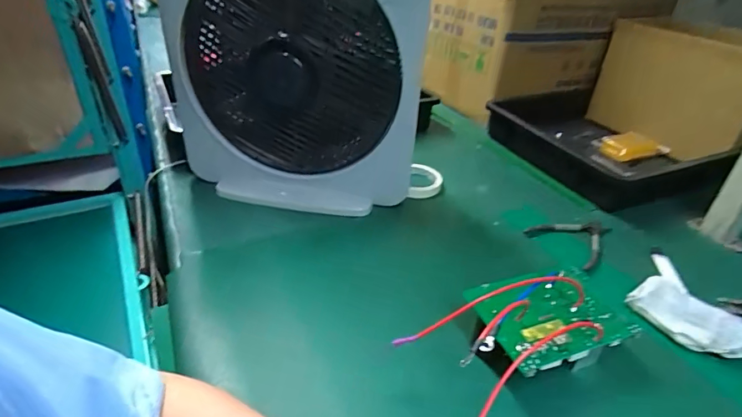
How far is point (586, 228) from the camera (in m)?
0.672
